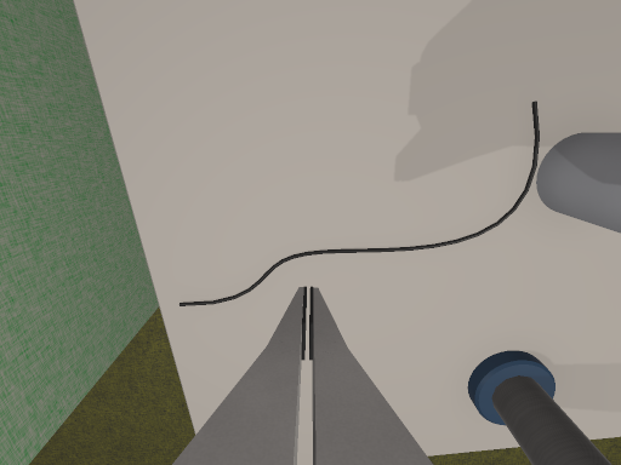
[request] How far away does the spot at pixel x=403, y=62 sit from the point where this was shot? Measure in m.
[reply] 0.291 m
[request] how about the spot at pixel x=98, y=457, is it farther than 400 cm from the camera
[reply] no
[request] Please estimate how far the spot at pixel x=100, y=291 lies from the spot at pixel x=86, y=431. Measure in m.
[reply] 1.245 m
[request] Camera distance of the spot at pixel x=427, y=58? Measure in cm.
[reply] 29.1 cm
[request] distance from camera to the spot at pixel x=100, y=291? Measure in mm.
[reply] 699 mm
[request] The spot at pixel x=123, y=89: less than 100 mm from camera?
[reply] no
